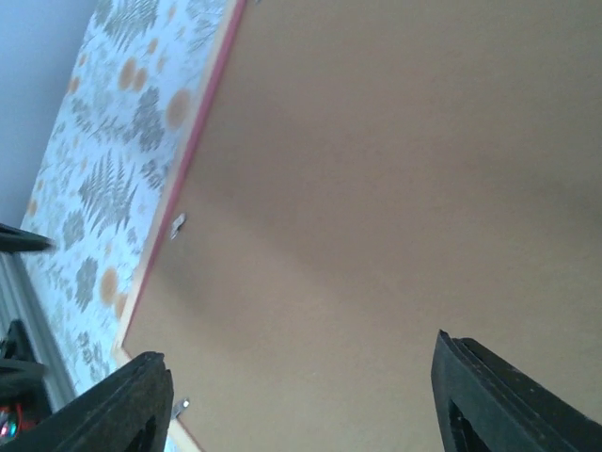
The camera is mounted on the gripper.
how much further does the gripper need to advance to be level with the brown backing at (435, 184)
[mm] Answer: Still 118 mm.
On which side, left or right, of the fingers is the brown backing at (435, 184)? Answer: right
